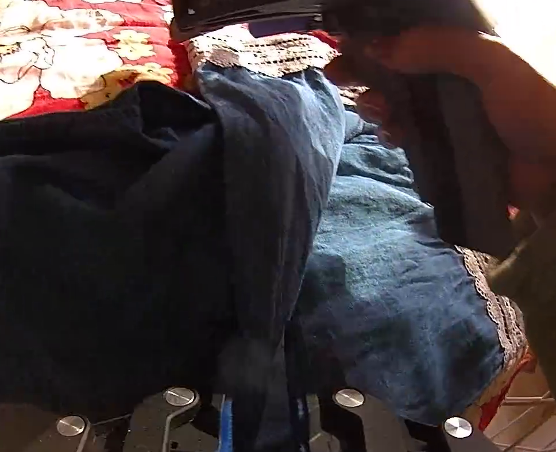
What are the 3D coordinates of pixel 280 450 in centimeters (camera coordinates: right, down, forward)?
(0.2, 8.1, 10.9)

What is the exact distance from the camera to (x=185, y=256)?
11.4 cm

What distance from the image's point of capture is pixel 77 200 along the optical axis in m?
0.10

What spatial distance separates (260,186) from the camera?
13.0cm

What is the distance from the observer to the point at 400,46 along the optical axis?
0.362 feet

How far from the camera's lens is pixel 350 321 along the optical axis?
15.3 centimetres

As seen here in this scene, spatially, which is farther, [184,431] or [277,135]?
[277,135]

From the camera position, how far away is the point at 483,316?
0.21 metres

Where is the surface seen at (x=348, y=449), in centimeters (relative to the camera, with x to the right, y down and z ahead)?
(1.7, 5.2, 6.9)

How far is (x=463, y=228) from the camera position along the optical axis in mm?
143

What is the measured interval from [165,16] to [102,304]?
26.5 cm

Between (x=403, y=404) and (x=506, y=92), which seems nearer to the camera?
(x=506, y=92)

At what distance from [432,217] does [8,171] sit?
0.807 feet

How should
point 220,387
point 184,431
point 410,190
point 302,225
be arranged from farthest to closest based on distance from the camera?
point 410,190, point 302,225, point 220,387, point 184,431

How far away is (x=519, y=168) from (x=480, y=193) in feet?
0.07

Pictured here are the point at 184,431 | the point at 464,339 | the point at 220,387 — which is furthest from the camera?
the point at 464,339

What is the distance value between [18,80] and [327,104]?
189mm

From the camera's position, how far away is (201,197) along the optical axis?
120 millimetres

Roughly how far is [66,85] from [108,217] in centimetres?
12.2

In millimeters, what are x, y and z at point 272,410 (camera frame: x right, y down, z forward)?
(-1, 67, 117)

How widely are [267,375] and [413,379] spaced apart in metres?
0.08

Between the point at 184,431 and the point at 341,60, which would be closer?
the point at 184,431

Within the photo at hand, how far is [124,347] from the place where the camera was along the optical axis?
9.7 centimetres
